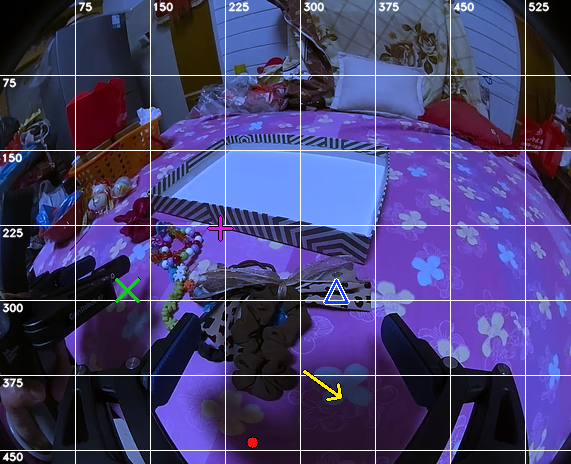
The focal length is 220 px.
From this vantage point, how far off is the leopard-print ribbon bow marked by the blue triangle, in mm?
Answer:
163
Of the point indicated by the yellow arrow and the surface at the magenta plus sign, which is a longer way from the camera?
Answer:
surface at the magenta plus sign
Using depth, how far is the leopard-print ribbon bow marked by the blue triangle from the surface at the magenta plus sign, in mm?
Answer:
166
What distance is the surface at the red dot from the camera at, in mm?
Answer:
96
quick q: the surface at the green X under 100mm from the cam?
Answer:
nope
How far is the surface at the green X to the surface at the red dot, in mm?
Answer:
213
